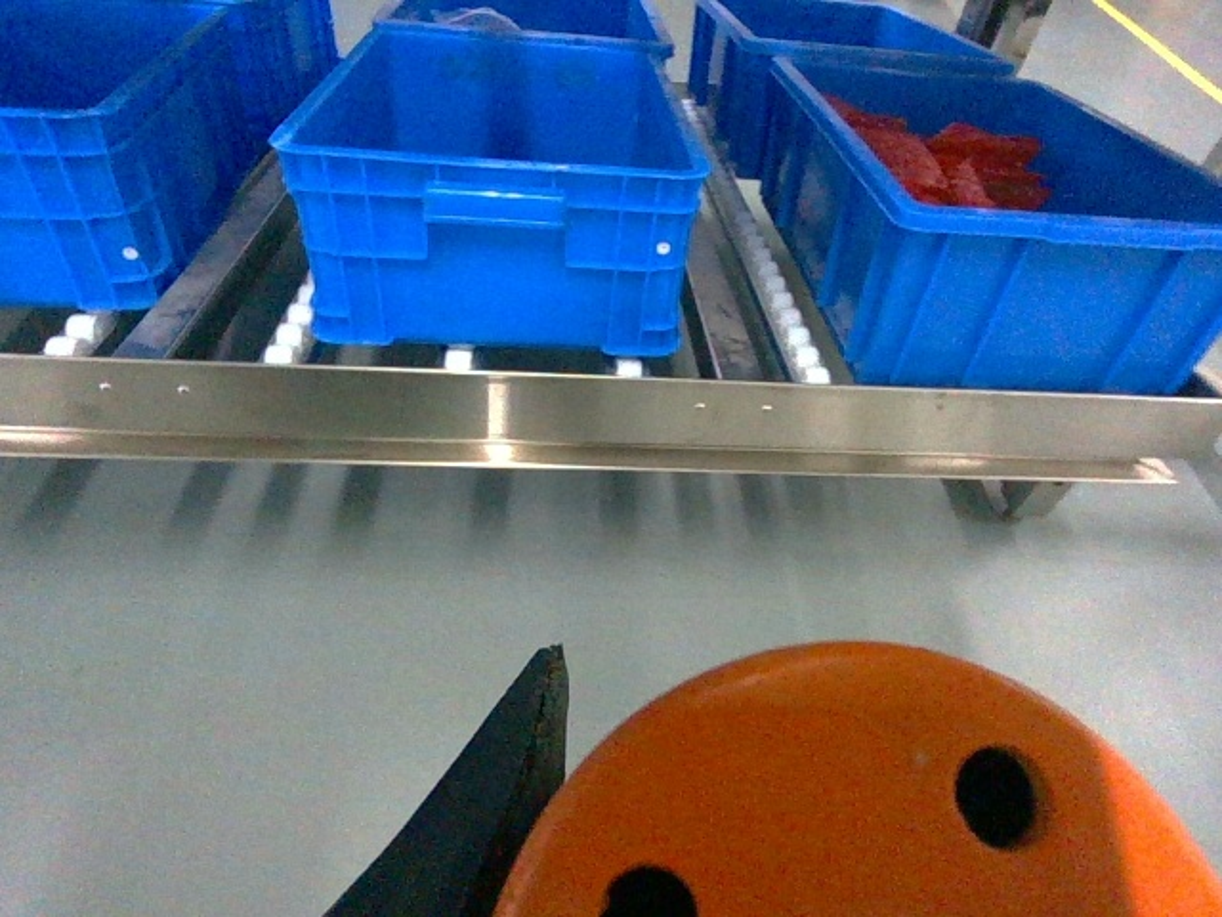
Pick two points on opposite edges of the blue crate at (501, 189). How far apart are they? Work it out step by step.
Actual size: about 30.0 cm
Edges: (287, 180), (697, 199)
Apparent size = sqrt((697 - 287)^2 + (199 - 180)^2) = 410 px
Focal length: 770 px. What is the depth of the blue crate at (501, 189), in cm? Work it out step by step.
Distance from the camera = focal length * actual size / apparent size = 770 * 30.0 / 410 = 56.3 cm
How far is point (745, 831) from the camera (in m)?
0.067
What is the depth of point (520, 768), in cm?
7.9
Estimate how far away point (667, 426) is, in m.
0.648
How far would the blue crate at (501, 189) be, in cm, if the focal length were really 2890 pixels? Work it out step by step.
Distance from the camera = focal length * actual size / apparent size = 2890 * 30.0 / 410 = 211.5 cm
